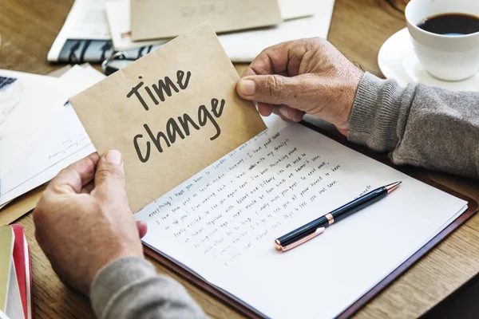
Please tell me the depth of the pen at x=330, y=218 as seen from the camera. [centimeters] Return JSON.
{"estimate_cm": 81.5}
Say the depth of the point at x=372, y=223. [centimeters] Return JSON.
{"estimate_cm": 81.3}
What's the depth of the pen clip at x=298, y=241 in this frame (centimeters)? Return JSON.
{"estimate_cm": 80.3}
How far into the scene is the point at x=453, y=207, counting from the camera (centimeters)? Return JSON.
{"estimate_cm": 82.2}
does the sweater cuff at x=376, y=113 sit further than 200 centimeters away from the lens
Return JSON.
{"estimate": false}
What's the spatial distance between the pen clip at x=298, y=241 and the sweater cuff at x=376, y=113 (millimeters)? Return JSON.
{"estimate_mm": 169}
